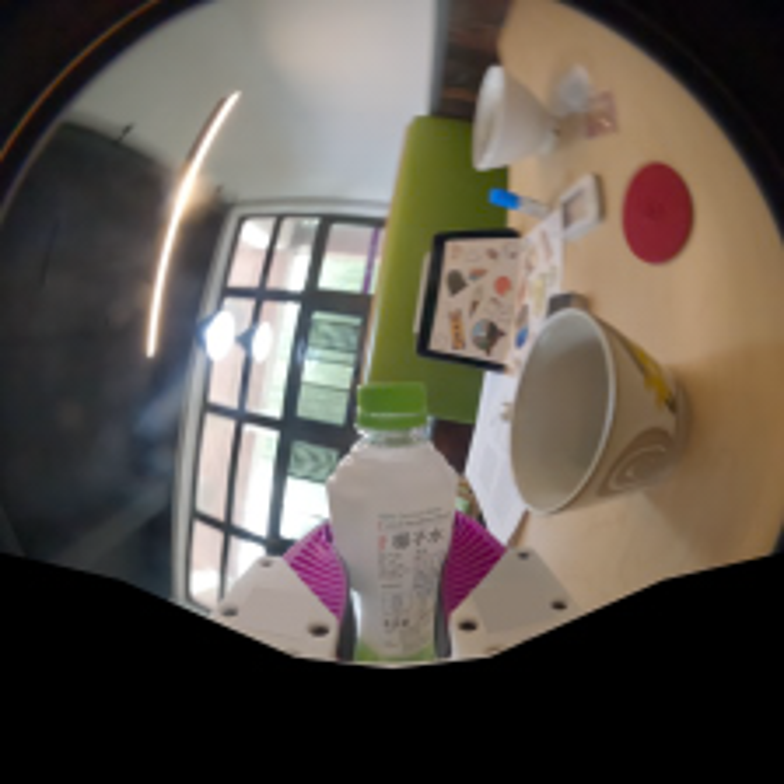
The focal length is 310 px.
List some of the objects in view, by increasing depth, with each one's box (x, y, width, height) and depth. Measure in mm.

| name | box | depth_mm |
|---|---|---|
| white paper cup | [511, 308, 175, 206] | 166 |
| white square frame | [560, 175, 42, 67] | 200 |
| blue marker | [490, 189, 60, 28] | 325 |
| sticker sheet | [508, 210, 56, 161] | 349 |
| sticker sheet | [430, 238, 92, 126] | 492 |
| green bench | [364, 116, 144, 308] | 978 |

